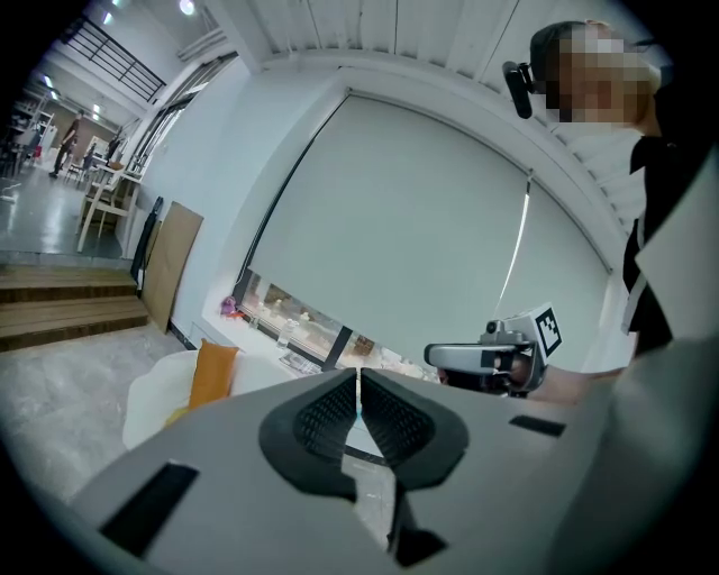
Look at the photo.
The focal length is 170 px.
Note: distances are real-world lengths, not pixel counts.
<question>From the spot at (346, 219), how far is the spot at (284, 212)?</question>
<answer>roughly 19.2 inches</answer>
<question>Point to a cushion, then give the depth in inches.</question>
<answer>(212, 376), 23.1 inches</answer>
